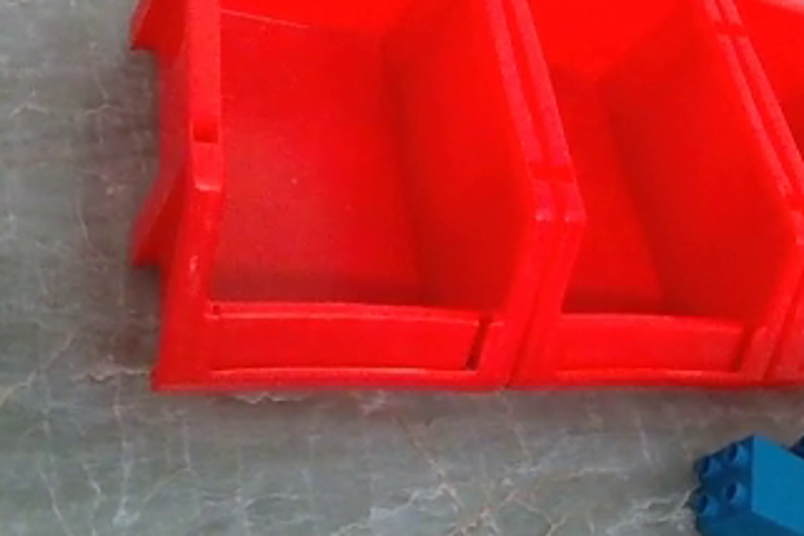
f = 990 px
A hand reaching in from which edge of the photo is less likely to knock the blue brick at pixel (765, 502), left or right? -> left
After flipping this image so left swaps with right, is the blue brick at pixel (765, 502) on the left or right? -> left
